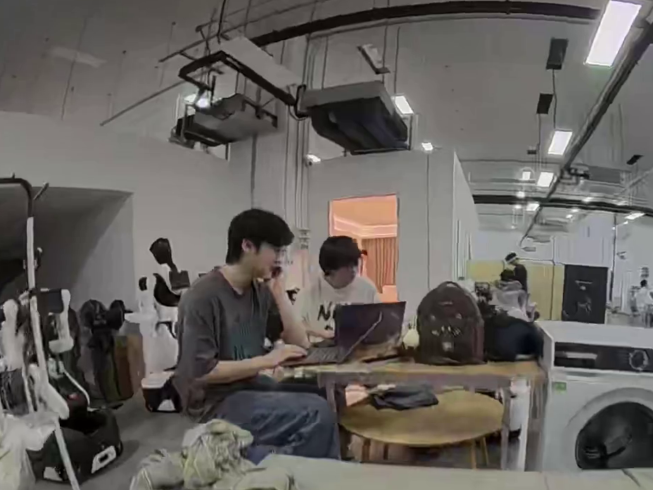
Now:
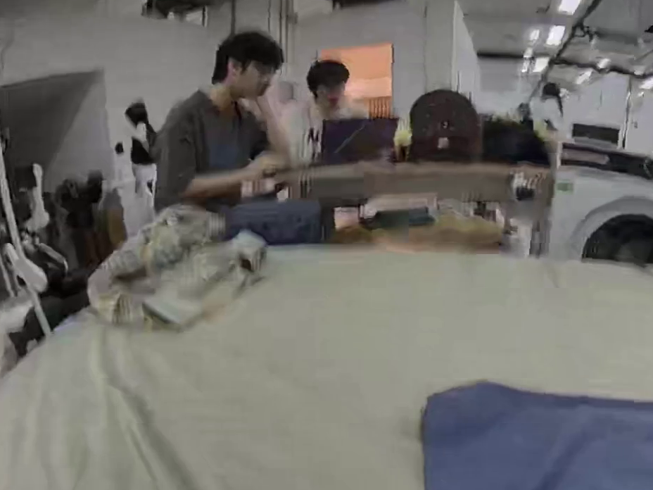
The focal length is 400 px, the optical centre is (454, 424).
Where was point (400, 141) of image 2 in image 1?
[408, 340]
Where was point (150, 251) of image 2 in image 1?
[189, 469]
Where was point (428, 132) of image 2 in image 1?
[434, 333]
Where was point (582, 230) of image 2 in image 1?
[575, 423]
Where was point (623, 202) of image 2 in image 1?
[612, 393]
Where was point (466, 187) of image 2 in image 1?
[468, 380]
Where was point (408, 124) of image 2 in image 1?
[415, 322]
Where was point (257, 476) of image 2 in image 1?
out of view
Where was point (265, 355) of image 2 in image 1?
out of view
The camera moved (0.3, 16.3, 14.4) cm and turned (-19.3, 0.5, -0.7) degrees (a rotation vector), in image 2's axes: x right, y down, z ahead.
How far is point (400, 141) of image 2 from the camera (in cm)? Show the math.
In image 1: (408, 340)
Lens distortion: too large to triangulate
Depth ≈ 103.1 cm
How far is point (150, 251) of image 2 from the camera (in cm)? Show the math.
In image 1: (189, 469)
Lens distortion: too large to triangulate
Depth ≈ 55.1 cm
